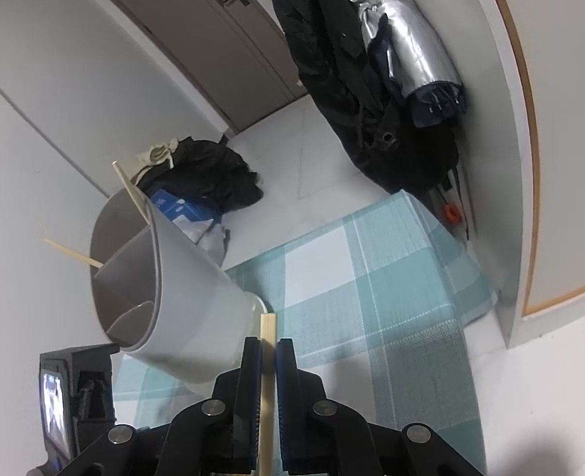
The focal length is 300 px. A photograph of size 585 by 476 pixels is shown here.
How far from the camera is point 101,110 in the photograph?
1355mm

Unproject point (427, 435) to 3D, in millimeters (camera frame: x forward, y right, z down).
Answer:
(61, 37, 50)

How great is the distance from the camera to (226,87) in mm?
2240

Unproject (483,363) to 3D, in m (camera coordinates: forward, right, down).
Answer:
(0.473, 0.384, 0.233)

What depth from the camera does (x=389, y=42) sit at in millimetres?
254

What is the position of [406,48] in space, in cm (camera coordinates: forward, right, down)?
(24.9, 11.8, -19.4)

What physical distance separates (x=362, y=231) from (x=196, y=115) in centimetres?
231.6

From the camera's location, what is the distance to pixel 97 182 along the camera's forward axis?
3.969 feet

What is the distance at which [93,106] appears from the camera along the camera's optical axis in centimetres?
130.4

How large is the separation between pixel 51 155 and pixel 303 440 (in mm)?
1491

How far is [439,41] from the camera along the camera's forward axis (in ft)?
0.812

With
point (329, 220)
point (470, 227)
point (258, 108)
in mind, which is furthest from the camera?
point (258, 108)

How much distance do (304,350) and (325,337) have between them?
2.1cm

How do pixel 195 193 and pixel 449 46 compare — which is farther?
pixel 195 193

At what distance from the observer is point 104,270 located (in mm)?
232

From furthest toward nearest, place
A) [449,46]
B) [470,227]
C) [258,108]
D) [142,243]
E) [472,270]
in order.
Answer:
[258,108] > [470,227] > [472,270] > [449,46] > [142,243]

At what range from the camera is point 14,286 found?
71.7cm

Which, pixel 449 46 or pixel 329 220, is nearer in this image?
pixel 449 46

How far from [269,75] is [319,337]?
2385mm

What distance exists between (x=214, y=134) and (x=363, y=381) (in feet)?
8.104

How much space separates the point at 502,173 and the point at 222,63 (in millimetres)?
2374

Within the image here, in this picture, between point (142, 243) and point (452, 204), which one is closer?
point (142, 243)

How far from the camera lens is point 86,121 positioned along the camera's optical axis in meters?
1.240
